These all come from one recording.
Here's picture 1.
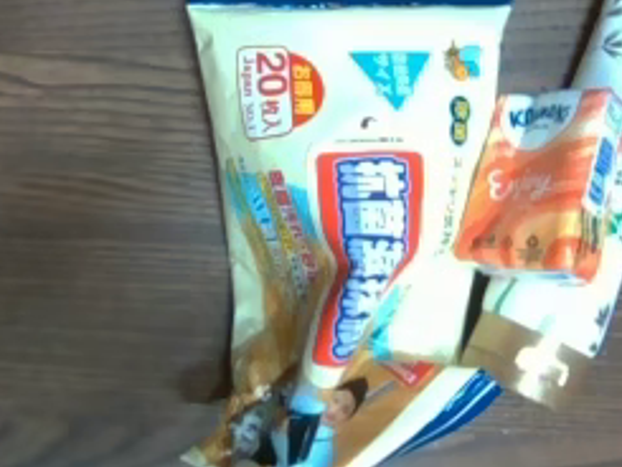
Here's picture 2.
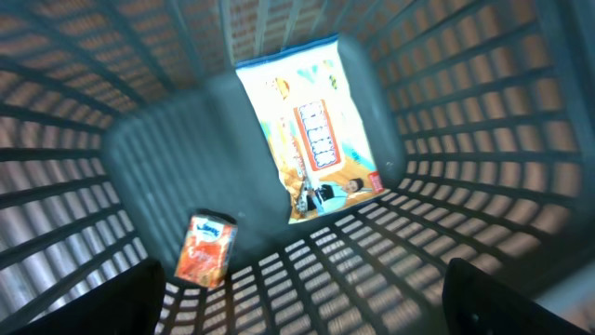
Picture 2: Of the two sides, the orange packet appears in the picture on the left.
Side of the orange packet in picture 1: right.
